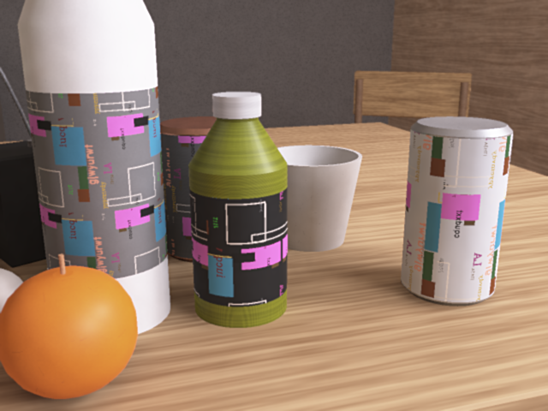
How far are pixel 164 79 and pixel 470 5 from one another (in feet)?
5.726

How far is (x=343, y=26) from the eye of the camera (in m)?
3.729

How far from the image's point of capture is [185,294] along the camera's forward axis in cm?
42.5

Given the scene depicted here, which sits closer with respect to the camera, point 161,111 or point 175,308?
point 175,308

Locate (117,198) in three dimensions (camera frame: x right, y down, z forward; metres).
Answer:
(-0.090, -0.004, 0.340)

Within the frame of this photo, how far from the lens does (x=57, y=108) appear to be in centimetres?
32.2

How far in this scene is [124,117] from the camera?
1.087ft

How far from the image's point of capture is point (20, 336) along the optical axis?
0.276m

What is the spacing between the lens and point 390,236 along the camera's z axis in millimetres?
540

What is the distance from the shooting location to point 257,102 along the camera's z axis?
1.177 ft

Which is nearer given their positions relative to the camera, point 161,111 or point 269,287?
point 269,287

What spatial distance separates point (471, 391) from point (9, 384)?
0.247 metres

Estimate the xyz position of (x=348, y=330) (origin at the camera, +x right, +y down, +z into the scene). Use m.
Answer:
(0.048, 0.079, 0.373)

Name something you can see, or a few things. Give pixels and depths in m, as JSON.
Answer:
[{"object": "bottle", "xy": [239, 217], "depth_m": 0.355}]

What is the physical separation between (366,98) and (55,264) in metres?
1.987

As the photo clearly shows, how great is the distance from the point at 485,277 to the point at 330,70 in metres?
3.501

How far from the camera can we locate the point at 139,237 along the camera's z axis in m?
0.355

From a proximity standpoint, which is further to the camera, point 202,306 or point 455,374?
point 202,306
